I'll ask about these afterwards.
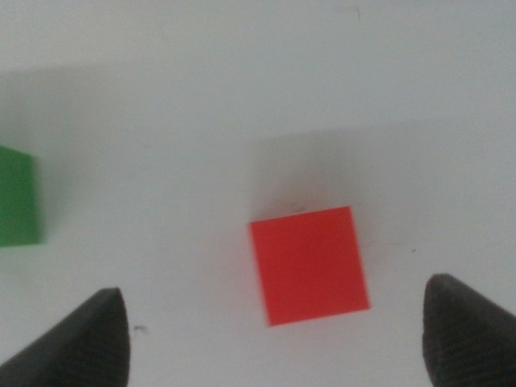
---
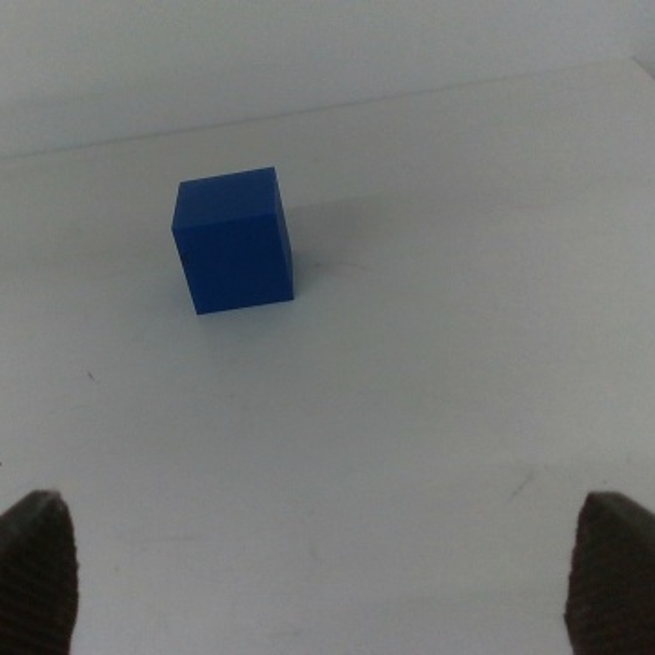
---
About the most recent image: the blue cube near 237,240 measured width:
54mm
